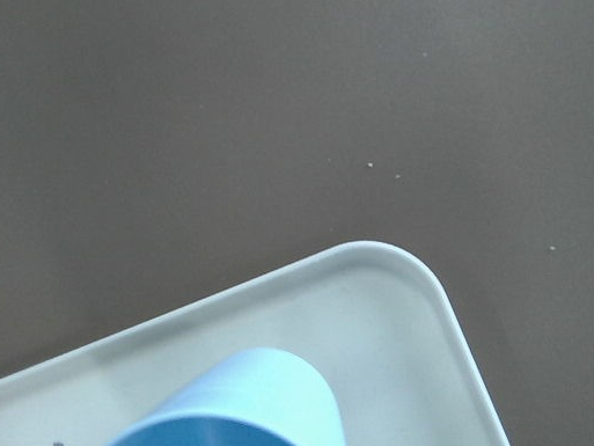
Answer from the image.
the depth at pixel (430,153)? Reply in plain English.

Maybe 231mm.

Find the depth of pixel (158,324). Reply in plain English.

Close to 245mm.

How far off is pixel (508,7) from pixel (530,314)? Reply in plain English.

Looks like 131mm.

